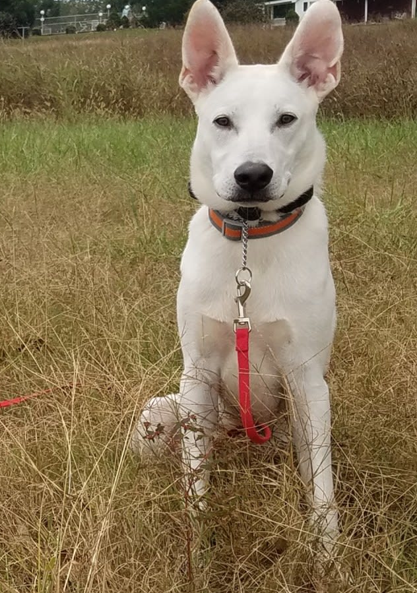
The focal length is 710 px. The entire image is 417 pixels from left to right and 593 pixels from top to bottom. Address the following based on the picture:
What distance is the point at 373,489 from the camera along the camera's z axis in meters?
1.97

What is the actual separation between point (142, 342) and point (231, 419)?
60 centimetres

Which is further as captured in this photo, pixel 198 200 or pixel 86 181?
pixel 86 181

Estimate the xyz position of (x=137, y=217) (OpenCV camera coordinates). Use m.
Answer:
(-0.42, -0.47, 4.23)

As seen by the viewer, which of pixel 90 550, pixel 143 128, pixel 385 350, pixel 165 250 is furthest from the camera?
pixel 143 128

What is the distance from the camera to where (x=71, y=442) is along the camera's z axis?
1833 millimetres

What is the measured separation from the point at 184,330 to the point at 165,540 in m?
0.58

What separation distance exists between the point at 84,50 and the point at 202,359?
30.4 ft

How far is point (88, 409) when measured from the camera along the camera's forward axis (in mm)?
2023

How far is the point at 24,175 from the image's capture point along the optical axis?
530cm

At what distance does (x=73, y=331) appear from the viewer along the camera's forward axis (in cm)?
280

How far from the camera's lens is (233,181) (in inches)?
70.3

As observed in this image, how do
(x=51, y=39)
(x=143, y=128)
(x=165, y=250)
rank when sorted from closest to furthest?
1. (x=165, y=250)
2. (x=143, y=128)
3. (x=51, y=39)

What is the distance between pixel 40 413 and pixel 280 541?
94cm

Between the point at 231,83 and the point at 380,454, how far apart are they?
114 centimetres

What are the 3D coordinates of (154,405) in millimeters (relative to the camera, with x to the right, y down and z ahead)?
(-157, 314, 2049)

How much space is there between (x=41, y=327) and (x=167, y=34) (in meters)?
11.3

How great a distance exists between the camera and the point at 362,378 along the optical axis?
2.42 metres

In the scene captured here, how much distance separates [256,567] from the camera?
1.64 metres

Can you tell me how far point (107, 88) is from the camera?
28.1 feet

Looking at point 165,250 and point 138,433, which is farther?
point 165,250

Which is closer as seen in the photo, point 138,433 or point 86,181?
point 138,433

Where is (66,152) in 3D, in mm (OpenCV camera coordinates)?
(-1186, -1211, 5940)
